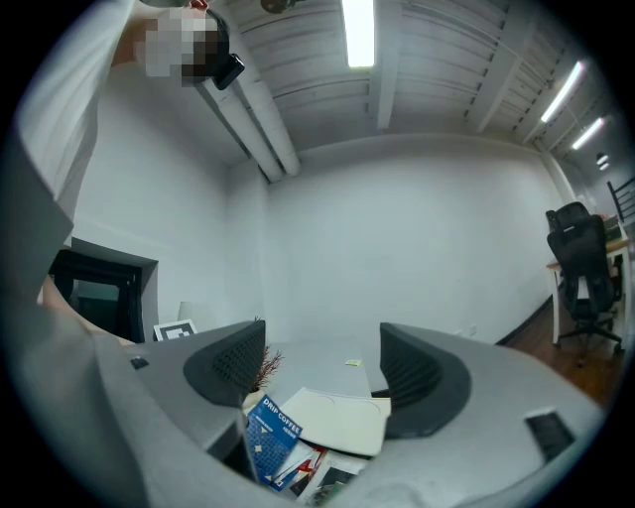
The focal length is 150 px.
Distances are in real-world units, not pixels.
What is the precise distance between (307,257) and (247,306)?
25.31 inches

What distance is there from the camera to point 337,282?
120.2cm

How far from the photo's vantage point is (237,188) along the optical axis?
139.8 cm

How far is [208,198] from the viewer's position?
1.140m

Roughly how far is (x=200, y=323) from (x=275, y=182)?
5.054 ft

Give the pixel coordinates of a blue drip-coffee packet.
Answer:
[268,437]

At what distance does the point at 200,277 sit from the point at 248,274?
370 mm

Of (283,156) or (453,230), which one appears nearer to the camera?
(453,230)

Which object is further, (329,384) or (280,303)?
(280,303)

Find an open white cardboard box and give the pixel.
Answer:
(338, 417)

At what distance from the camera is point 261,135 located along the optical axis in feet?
3.572

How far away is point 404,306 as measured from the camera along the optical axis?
1046 mm

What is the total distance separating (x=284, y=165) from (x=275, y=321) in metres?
1.523

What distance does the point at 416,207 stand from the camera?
1187 millimetres

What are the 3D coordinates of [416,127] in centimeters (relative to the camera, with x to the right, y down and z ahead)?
(114.5, -148.5, 127.8)

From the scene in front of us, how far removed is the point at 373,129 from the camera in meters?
1.362

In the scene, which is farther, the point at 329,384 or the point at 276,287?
the point at 276,287

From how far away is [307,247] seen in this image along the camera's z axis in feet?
4.344

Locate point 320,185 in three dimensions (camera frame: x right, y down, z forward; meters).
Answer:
(0.013, -0.682, 1.434)
